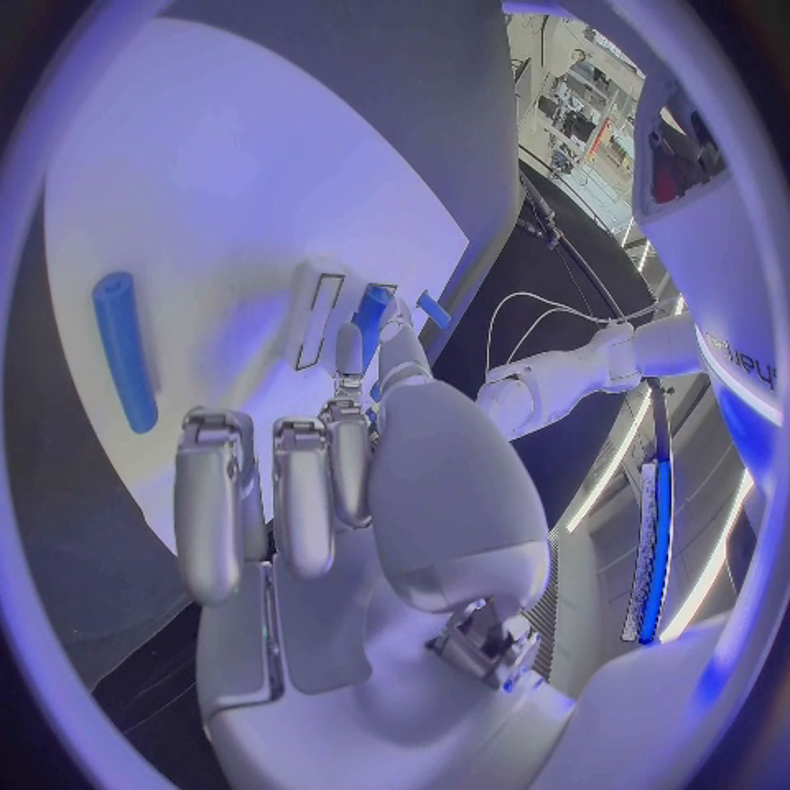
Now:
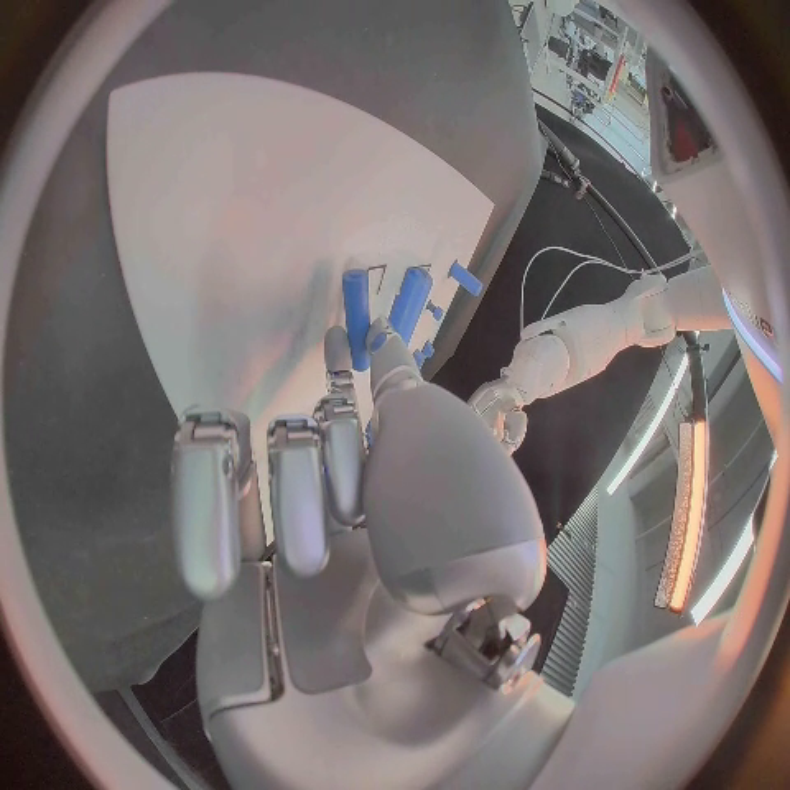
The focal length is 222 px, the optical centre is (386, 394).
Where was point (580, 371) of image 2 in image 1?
[543, 415]
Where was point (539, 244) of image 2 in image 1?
[509, 289]
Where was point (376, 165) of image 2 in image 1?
[345, 162]
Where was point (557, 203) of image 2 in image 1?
[529, 252]
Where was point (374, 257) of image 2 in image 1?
[333, 267]
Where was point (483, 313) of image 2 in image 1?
[449, 353]
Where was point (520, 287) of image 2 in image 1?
[488, 330]
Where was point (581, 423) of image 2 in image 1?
[542, 466]
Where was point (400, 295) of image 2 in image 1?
[359, 313]
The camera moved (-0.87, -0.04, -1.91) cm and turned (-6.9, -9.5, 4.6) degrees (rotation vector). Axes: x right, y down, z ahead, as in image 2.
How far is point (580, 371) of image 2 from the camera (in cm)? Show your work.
Same point in image 1: (543, 415)
Lens distortion: too large to triangulate
Depth: about 31.8 cm
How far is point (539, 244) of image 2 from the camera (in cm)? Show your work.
Same point in image 1: (509, 289)
Lens distortion: too large to triangulate
Depth: about 55.4 cm
